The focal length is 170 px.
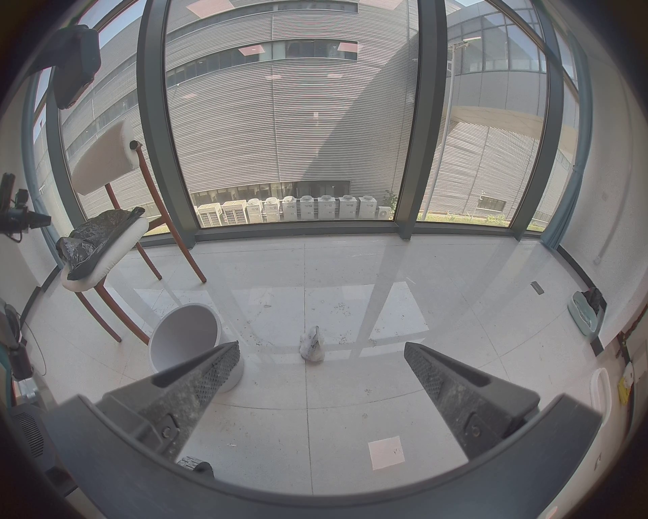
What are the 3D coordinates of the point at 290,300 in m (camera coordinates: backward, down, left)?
(-0.738, 0.175, 0.142)

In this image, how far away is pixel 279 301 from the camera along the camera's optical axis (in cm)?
73.2

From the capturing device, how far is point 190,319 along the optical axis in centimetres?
43.7

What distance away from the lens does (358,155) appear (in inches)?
36.22

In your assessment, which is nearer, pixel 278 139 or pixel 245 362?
pixel 245 362

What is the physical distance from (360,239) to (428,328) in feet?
2.142

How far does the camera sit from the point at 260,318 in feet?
2.187

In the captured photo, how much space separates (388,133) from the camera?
842mm

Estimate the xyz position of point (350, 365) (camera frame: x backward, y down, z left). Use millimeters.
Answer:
(-529, 353, -93)

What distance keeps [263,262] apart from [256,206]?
0.399 metres

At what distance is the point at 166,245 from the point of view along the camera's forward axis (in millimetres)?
1062

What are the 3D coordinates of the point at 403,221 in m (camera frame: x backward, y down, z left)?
(-1.083, -0.258, -0.532)

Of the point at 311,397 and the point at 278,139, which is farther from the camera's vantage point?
the point at 278,139

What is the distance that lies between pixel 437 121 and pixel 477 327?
1.028 m

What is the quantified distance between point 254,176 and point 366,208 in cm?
74.5

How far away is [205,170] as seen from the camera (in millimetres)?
872

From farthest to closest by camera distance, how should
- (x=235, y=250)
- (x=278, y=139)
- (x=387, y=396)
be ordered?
1. (x=235, y=250)
2. (x=278, y=139)
3. (x=387, y=396)

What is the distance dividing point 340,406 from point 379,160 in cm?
120.3

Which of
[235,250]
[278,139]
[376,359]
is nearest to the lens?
[376,359]

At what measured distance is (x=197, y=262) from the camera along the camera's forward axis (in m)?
0.922

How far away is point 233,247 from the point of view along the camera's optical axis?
103.1 centimetres

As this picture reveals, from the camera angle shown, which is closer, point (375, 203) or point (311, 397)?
point (311, 397)

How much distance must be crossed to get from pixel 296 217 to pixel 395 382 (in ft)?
3.415
